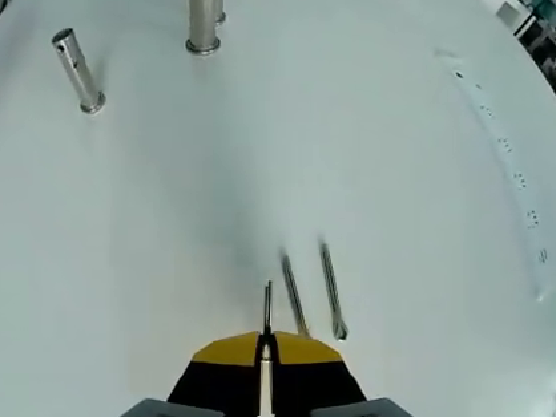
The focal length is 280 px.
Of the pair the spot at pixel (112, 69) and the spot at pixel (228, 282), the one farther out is the spot at pixel (112, 69).
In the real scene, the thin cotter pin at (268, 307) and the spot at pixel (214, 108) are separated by 12.5 centimetres, point to point.
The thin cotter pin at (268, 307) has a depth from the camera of 13.6 centimetres.
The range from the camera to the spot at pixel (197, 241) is 14.1 centimetres.
